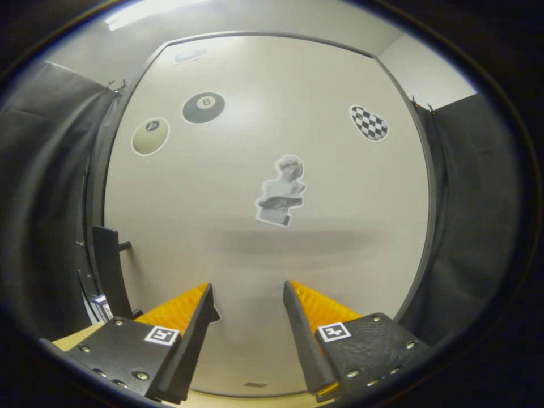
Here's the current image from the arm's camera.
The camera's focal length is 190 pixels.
Prompt: What's the distance from my viewpoint to the spot at (x=220, y=271)? A rough figure will do. Spell it out.
Response: Fourteen centimetres

Prompt: Camera distance of the spot at (x=328, y=196)? A rough figure will do. Spell it out.
Response: Fifteen centimetres

Prompt: How far does the camera sit from the spot at (x=241, y=186)? A rough figure will do. Spell it out.
Response: Fifteen centimetres

Prompt: What is the distance between the camera and the spot at (x=315, y=123)? A rough figure will do. Spell it out.
Response: Sixteen centimetres

Prompt: Quick one: depth of the spot at (x=131, y=270)? A rough figure will do. Spell it out.
Response: Fourteen centimetres

Prompt: What is the depth value of the spot at (x=119, y=212)? A rough figure will do. Spell it out.
Response: Fourteen centimetres

Prompt: Not the pixel distance, the real one: how far is the spot at (x=131, y=270) from the spot at (x=328, y=196)? A rough figure will do. Spell it out.
Response: Twenty-one centimetres

Prompt: distance from camera to the spot at (x=194, y=260)? A rough figure will do. Spell it out.
Response: Fourteen centimetres

